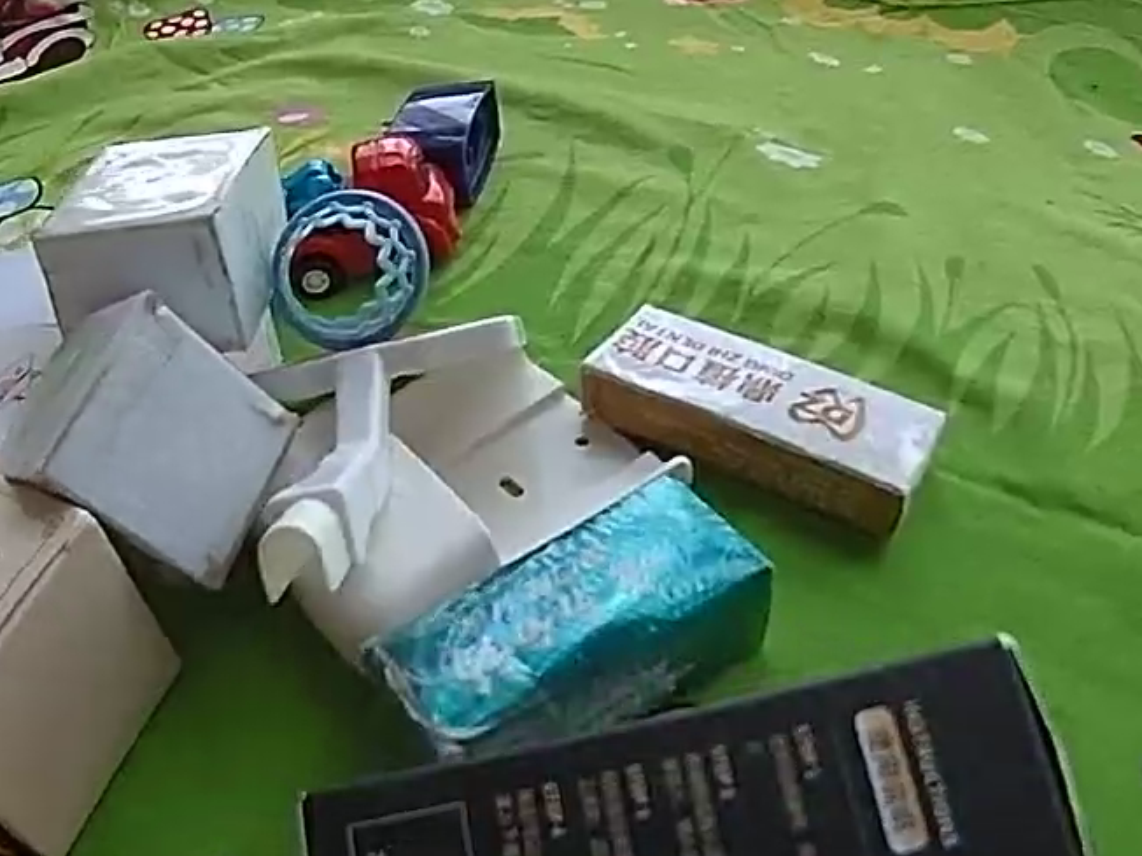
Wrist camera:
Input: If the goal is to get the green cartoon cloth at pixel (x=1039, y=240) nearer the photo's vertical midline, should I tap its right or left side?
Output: right
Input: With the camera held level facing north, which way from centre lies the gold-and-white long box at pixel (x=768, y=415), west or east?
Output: east
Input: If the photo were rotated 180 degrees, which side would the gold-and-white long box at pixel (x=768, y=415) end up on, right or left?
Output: left
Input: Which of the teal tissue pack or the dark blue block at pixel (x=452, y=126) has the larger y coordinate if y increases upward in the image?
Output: the dark blue block
